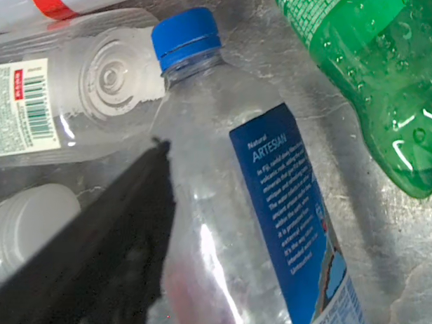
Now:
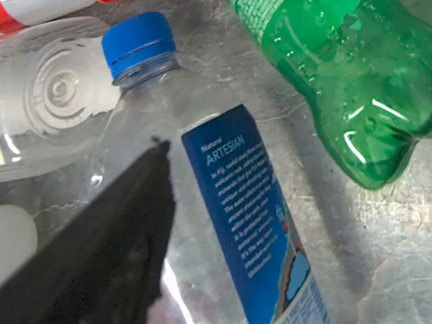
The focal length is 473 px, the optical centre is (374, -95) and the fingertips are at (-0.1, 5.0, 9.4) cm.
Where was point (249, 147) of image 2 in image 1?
[291, 145]
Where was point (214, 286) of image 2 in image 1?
[258, 280]
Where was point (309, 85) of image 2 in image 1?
[357, 91]
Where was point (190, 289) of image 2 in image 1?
[235, 281]
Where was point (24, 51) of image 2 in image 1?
[78, 39]
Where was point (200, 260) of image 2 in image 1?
[245, 254]
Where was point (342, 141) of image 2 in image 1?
[390, 148]
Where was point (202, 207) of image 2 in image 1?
[247, 202]
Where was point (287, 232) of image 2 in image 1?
[326, 231]
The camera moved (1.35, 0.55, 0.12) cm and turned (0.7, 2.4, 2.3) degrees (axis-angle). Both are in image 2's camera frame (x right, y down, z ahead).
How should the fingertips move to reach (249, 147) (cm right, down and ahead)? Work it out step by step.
Same point in image 1: (291, 145)
Lens distortion: small
Without the rotation = (291, 145) rotated by (-0.7, -2.4, -2.3) degrees = (280, 158)
Disparity in x = 280 - 249 = 31 px
Pixels from centre = 280 - 374 = -94 px
Depth = (focal length * move right - pixels from centre * move ahead) / disparity = (473 * 1.35 - (-94) * 0.12) / 31 = (638.55 - (-11.28)) / 31 = 649.83 / 31 = 21.0 cm
Right of the camera ~ -5.6 cm
Down from the camera ~ 10.1 cm
From the fingertips = (right, down, depth) - fingertips = (-5.6, 10.1, 21.0) - (-0.1, 5.0, 9.4) = (-5.5, 5.1, 11.6) cm
Is that point where the fingertips would close? no
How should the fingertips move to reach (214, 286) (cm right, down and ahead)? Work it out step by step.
Same point in image 1: (258, 280)
Lens distortion: small
Without the rotation = (258, 280) rotated by (-0.7, -2.4, -2.3) degrees = (251, 298)
Disparity in x = 251 - 214 = 37 px
Pixels from centre = 251 - 374 = -123 px
Depth = (focal length * move right - pixels from centre * move ahead) / disparity = (473 * 1.35 - (-123) * 0.12) / 37 = (638.55 - (-14.76)) / 37 = 653.31 / 37 = 17.7 cm
Right of the camera ~ -6.0 cm
Down from the camera ~ 13.4 cm
From the fingertips = (right, down, depth) - fingertips = (-6.0, 13.4, 17.7) - (-0.1, 5.0, 9.4) = (-5.9, 8.4, 8.3) cm
Is that point where the fingertips would close? no
